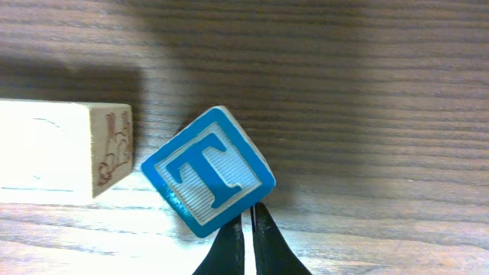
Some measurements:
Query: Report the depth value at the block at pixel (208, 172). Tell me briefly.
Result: In this image, the depth of the block at pixel (208, 172) is roughly 7.9 cm.
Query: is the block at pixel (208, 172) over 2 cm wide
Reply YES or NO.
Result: YES
